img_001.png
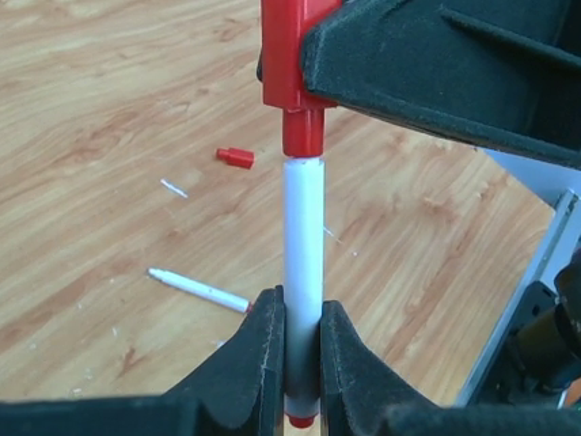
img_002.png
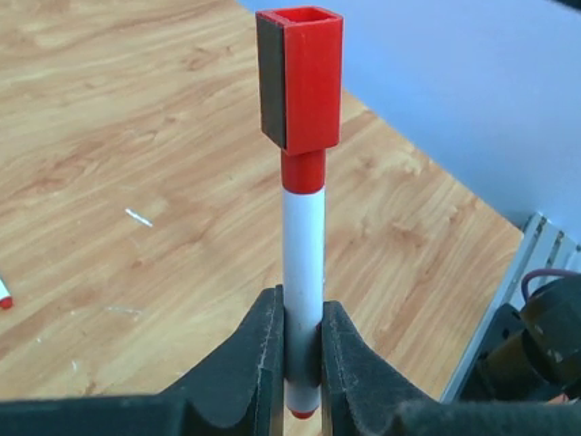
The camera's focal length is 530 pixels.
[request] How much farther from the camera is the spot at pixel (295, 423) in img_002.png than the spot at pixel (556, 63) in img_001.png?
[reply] 10.3 inches.
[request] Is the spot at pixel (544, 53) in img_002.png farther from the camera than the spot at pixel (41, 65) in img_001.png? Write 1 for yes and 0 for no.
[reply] 1
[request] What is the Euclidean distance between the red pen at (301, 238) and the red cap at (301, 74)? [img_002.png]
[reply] Approx. 1.4 inches.
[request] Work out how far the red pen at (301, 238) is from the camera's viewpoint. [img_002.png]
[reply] Approx. 4.3 inches.
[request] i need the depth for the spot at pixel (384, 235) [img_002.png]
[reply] Approx. 22.1 inches.
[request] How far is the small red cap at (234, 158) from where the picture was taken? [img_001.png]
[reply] Approx. 19.3 inches.
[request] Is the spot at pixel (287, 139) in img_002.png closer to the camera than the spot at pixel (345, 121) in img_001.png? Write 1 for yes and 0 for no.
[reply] 1
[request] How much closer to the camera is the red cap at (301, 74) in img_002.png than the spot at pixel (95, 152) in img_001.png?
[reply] 14.1 inches.
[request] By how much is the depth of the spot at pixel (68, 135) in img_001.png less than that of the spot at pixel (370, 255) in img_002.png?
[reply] 3.3 inches.
